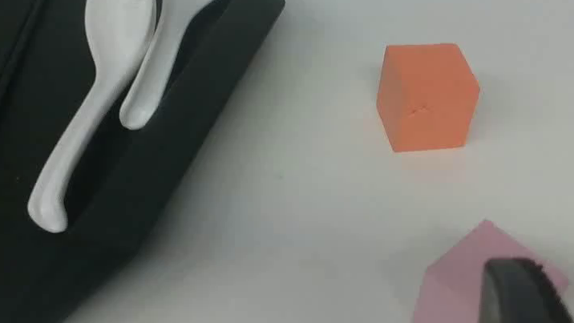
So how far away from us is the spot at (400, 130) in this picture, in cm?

about 30.6 cm

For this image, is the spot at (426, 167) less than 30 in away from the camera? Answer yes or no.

yes

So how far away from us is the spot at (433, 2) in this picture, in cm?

about 40.3 cm

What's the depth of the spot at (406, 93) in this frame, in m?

about 0.295 m

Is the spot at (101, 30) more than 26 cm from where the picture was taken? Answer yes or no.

yes

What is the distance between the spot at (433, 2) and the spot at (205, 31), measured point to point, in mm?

about 134 mm

